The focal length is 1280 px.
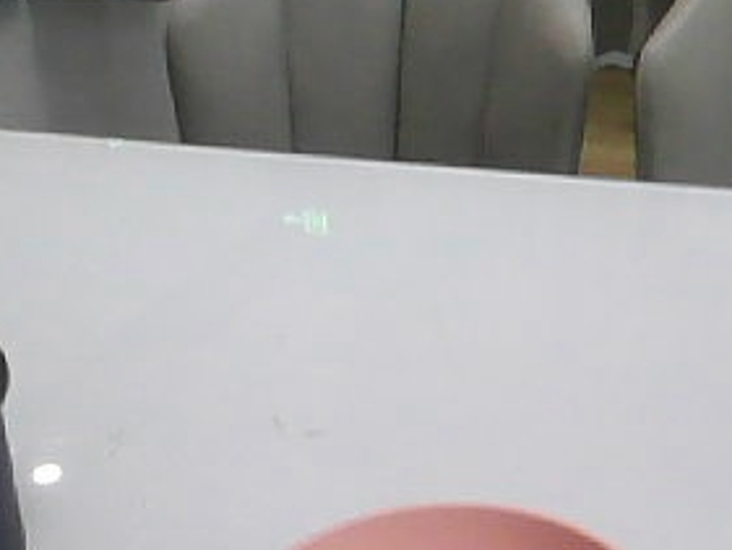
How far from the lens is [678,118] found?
4.093ft

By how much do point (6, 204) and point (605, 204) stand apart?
1.372 ft

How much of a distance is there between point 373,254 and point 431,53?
0.69m

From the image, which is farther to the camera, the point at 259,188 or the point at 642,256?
the point at 259,188

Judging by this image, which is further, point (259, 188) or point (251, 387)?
point (259, 188)

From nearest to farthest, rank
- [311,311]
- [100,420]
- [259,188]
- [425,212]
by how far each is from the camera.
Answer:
[100,420] < [311,311] < [425,212] < [259,188]

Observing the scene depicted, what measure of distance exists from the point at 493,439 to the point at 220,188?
40.8 cm

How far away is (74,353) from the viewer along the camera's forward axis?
0.70 meters

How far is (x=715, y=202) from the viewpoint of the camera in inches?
34.37

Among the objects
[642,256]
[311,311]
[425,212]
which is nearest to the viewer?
[311,311]

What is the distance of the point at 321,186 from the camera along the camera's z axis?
36.79 inches

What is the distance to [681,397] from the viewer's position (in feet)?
2.05

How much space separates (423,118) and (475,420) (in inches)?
35.38

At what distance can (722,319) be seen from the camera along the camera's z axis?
705 millimetres

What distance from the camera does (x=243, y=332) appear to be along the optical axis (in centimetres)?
71.7

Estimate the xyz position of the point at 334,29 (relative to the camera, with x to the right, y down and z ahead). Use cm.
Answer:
(-3.5, -27.9, 148.2)

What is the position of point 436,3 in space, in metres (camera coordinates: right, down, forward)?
(0.080, -0.303, 1.446)

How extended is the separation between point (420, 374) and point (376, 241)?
0.621 ft

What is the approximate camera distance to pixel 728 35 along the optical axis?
4.118 ft

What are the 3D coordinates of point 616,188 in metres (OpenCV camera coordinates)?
(0.179, -0.062, 0.910)

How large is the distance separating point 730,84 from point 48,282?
750 millimetres

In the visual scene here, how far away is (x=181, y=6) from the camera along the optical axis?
144.4 centimetres

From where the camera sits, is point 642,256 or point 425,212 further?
point 425,212
